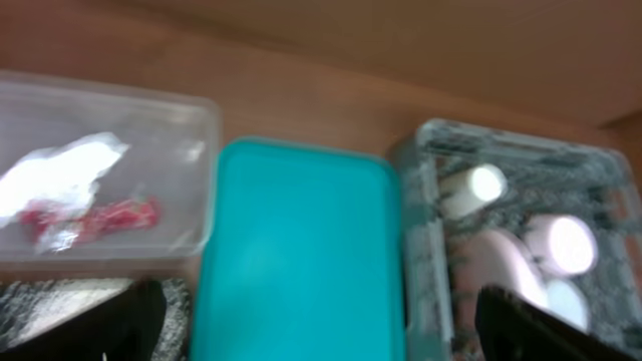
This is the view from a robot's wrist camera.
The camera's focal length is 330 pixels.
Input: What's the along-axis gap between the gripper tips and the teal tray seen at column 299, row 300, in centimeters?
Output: 27.9 centimeters from the fingertips.
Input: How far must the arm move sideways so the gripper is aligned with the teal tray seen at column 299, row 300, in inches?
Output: Maybe 1.3 inches to the left.
